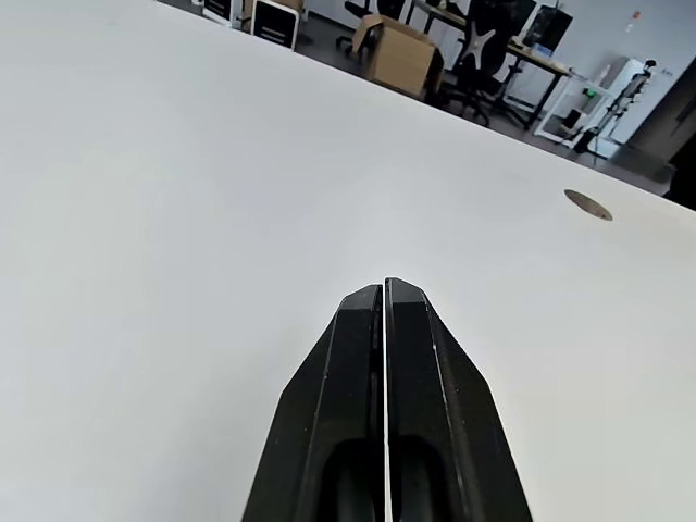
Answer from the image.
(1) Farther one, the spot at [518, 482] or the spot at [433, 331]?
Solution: The spot at [433, 331], it's more distant.
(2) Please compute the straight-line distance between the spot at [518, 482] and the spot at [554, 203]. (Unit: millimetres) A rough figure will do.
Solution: About 412 millimetres apart.
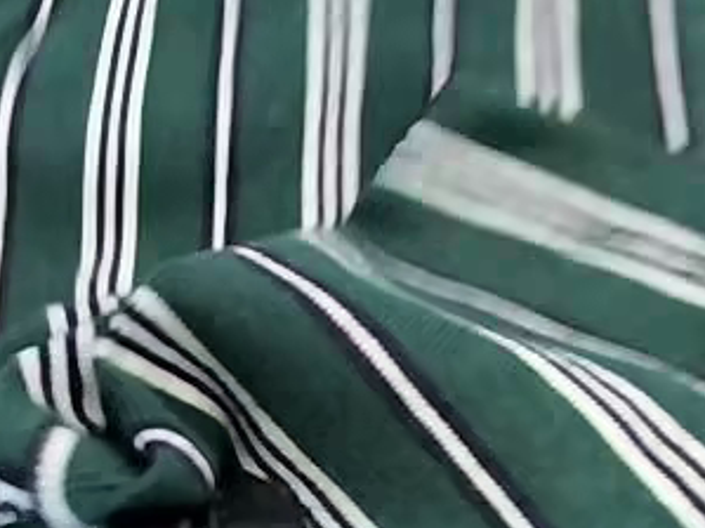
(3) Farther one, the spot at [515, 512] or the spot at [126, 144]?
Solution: The spot at [126, 144], it's more distant.
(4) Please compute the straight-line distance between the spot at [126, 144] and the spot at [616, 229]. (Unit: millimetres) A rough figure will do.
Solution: About 103 millimetres apart.
